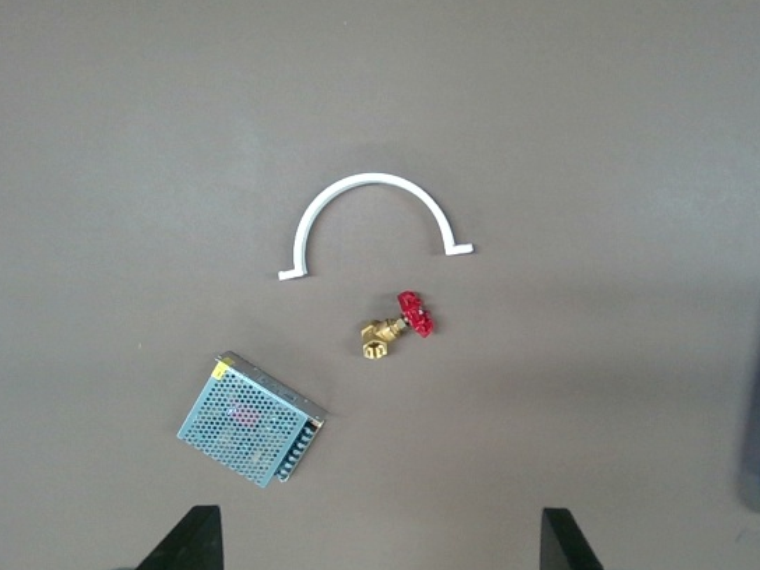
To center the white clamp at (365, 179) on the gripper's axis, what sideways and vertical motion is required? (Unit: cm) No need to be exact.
It's 4 cm to the left and 18 cm up.

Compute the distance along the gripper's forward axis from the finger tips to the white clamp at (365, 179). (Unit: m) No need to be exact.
About 0.39 m.

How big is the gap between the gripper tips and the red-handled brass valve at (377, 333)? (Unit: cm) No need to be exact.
I'd put it at 39 cm.

